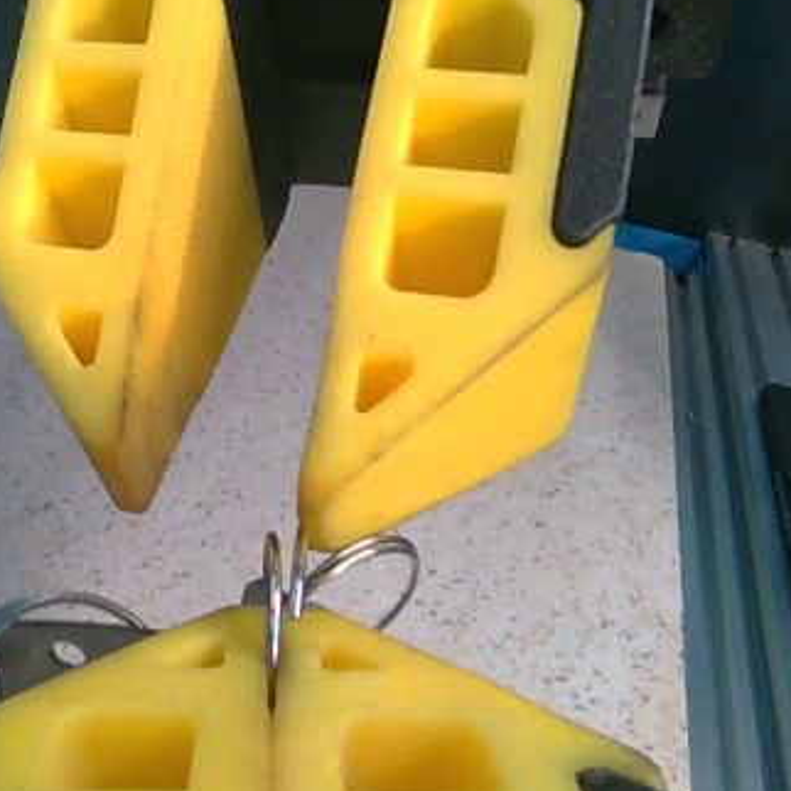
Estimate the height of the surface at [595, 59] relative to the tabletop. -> 25.0 cm
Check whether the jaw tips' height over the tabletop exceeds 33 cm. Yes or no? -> No
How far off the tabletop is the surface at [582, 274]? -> 23.4 cm
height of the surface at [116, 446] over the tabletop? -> 21.2 cm
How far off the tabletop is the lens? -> 27.4 cm
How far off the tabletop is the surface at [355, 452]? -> 21.8 cm
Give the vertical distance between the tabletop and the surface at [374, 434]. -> 22.0 cm
